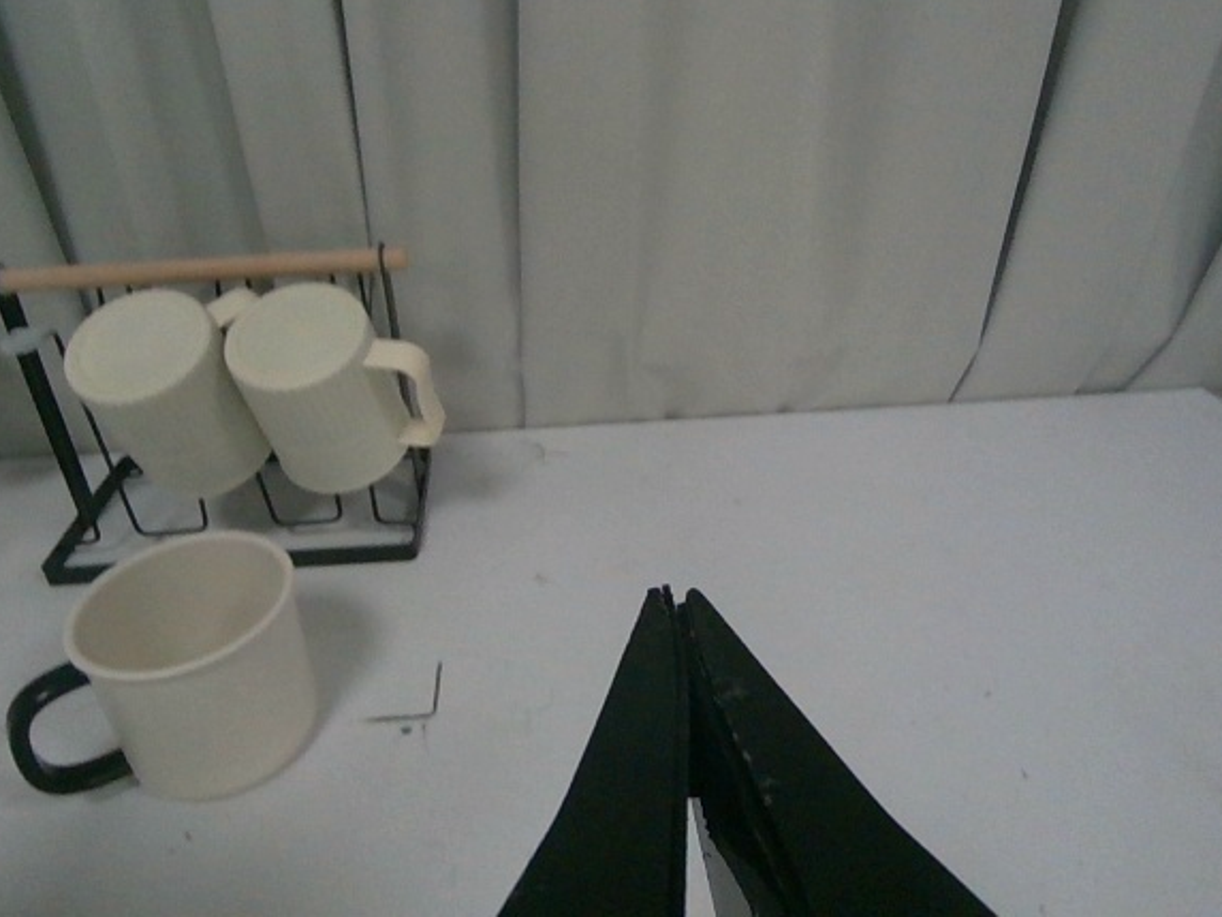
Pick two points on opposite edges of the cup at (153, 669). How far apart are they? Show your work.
Actual size ≈ 10.9 cm
Opposite edges: (133, 556), (177, 798)
Apparent size = √((177 - 133)² + (798 - 556)²) = 246 px
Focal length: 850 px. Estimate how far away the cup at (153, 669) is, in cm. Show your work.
Distance = focal length · actual size / apparent size = 850 · 10.9 / 246 = 37.7 cm
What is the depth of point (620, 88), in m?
0.501
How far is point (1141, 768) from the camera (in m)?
0.383
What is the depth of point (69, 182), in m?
0.539
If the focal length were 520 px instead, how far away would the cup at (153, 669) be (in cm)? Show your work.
Distance = focal length · actual size / apparent size = 520 · 10.9 / 246 = 23.0 cm
